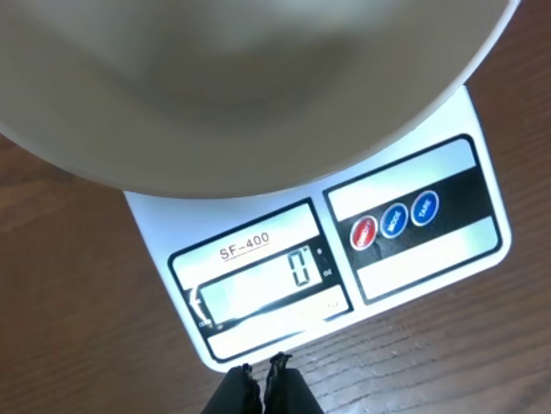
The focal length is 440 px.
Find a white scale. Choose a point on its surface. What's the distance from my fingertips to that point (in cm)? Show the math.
Where the fingertips would meet: at (261, 394), depth: about 9.5 cm
White scale: at (287, 262), depth: about 18.9 cm
Ahead = object depth - fingertip depth = 18.9 - 9.5 = 9.4 cm
Right of the fingertips: about 1.0 cm
Down from the fingertips: about -2.4 cm
Straight-line distance = sqrt(ahead^2 + right^2 + down^2) = sqrt(9.4^2 + 1.0^2 + (-2.4)^2) = 9.8 cm
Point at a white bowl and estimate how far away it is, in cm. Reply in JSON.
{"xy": [180, 98], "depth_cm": 16.4}
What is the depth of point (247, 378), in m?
0.085
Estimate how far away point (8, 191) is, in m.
0.206
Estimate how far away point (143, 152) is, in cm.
11.8
